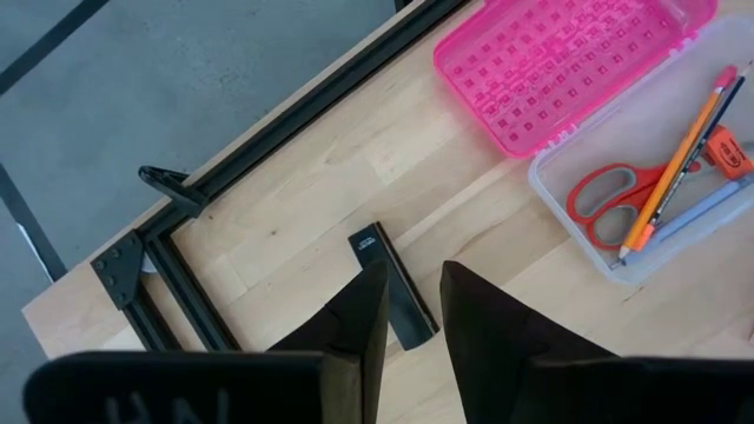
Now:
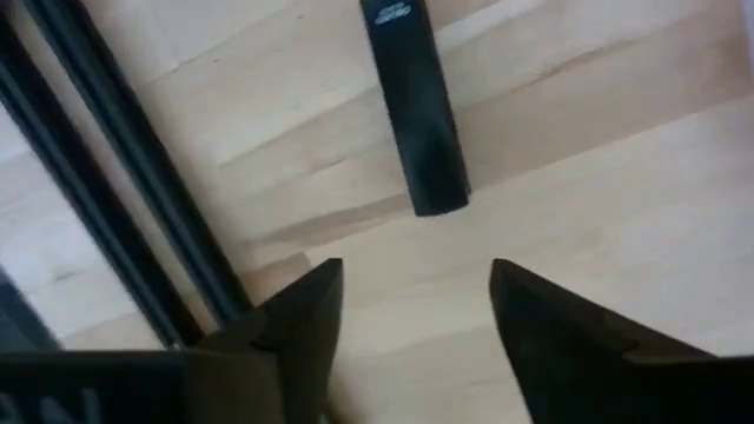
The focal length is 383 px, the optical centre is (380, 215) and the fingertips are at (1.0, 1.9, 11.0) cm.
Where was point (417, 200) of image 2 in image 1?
[404, 341]
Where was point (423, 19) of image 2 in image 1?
[383, 241]
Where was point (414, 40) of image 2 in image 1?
[380, 254]
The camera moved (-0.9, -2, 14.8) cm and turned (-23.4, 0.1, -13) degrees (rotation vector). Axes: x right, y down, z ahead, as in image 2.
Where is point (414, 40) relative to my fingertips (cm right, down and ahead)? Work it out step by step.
Match in image 1: (380, 254)
Lens distortion: small
With the camera's turn undone = (380, 254) rotated by (23.4, -0.1, 13) degrees = (389, 94)
Shift in y = 94 - 40 = 54 px
Pixels from centre = 94 - 215 = -121 px
Depth = (focal length * move down - pixels from centre * move ahead) / shift = (383 * (-2) - (-121) * 14.8) / 54 = (-766 - (-1790.8)) / 54 = 1024.8 / 54 = 19.0 cm
Right of the camera = (x - centre x) * depth / focal length = (414 - 380) * 19.0 / 383 = 1.7 cm
Down from the camera = (y - centre y) * depth / focal length = (40 - 215) * 19.0 / 383 = -8.7 cm
From the fingertips = (right, down, depth) - fingertips = (1.7, -8.7, 19.0) - (1.0, 1.9, 11.0) = (0.7, -10.6, 8.0) cm
Between the fingers? no
